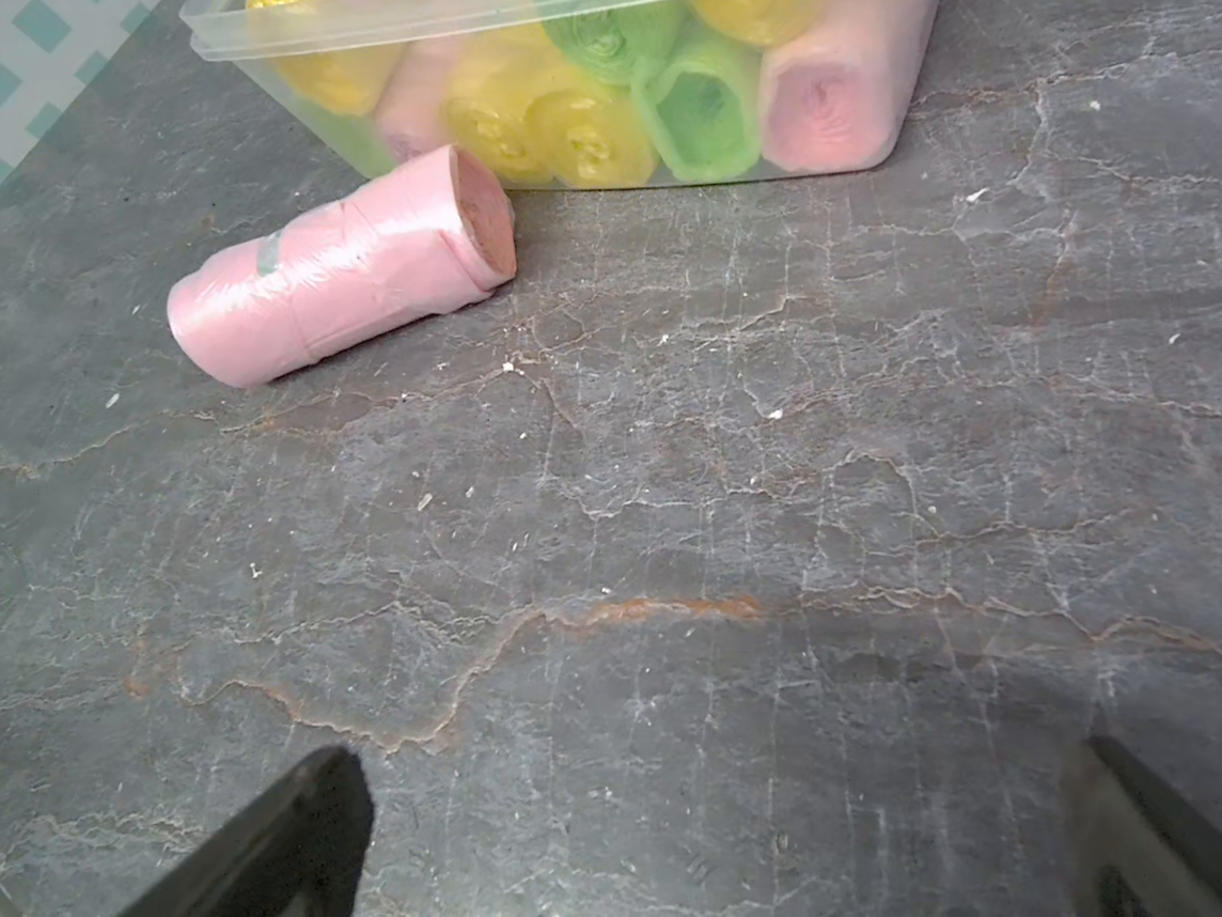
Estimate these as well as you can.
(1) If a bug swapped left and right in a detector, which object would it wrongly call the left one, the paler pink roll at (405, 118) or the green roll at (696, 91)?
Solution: the green roll
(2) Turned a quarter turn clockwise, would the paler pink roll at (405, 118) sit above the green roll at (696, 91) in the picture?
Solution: yes
